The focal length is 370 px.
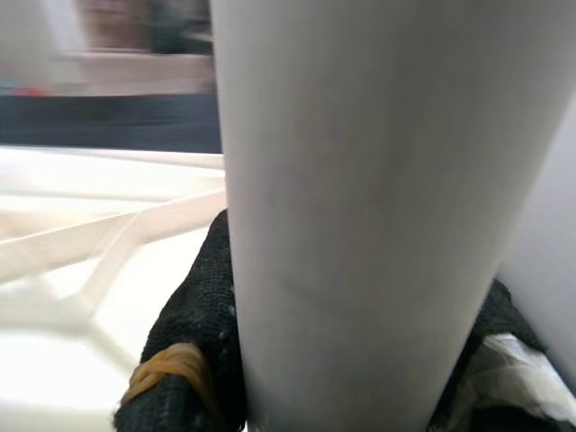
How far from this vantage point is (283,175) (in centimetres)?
5.4

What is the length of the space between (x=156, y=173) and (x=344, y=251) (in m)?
0.331

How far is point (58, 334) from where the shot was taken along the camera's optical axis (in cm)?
22.3

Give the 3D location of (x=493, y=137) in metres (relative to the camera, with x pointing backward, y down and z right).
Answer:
(-0.050, -0.010, 0.029)

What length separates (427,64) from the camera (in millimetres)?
46

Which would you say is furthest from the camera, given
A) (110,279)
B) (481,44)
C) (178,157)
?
(178,157)

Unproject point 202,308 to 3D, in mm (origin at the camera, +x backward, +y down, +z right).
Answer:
(-61, 17, -14)

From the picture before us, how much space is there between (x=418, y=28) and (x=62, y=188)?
38.9 centimetres

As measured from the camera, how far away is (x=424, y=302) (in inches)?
2.34

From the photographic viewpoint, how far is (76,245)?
274 mm

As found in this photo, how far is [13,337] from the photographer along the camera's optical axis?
0.222 m

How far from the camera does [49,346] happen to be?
21.7 cm

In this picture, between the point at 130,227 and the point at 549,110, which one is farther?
the point at 130,227

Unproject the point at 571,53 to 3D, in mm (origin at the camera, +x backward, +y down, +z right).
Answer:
(-48, -21, 38)

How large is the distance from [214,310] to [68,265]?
0.847ft

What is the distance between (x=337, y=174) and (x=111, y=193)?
34.7 centimetres

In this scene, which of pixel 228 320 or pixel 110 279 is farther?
pixel 110 279

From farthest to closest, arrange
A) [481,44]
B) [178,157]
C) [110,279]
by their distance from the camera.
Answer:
[178,157] → [110,279] → [481,44]

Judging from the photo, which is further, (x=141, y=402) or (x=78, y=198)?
(x=78, y=198)

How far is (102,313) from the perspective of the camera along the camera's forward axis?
23.3cm

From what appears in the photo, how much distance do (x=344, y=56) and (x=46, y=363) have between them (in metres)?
0.245

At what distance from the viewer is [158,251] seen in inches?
11.04

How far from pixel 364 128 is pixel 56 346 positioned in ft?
0.803
